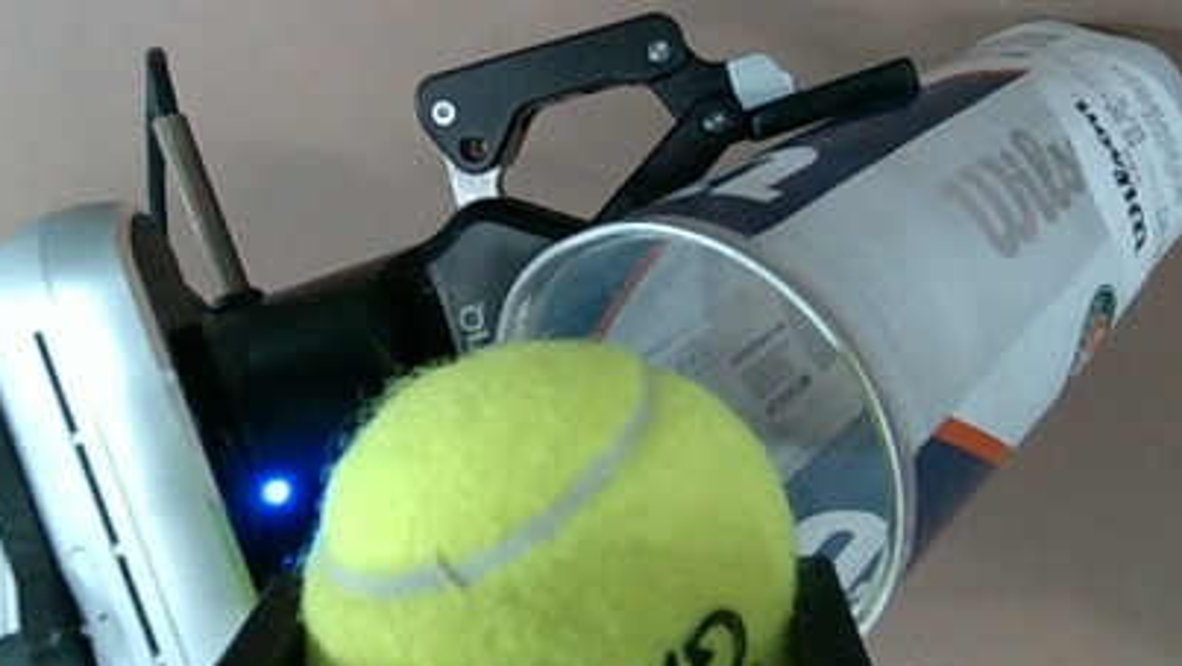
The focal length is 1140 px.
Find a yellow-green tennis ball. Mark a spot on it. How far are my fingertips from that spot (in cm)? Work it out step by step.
Where the fingertips would meet: pixel (556, 606), depth ≈ 16.4 cm
Yellow-green tennis ball: pixel (549, 567), depth ≈ 11.4 cm
Ahead = object depth − fingertip depth = 11.4 − 16.4 = -5.0 cm
Right of the fingertips ≈ 0.3 cm
Down from the fingertips ≈ -2.2 cm
Distance = √(ahead² + right² + down²) = √((-5.0)² + 0.3² + (-2.2)²) = 5.5 cm
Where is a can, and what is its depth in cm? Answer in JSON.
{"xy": [896, 283], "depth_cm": 17.0}
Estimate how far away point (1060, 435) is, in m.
0.365
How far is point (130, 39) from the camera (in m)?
0.629
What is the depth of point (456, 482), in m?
0.121
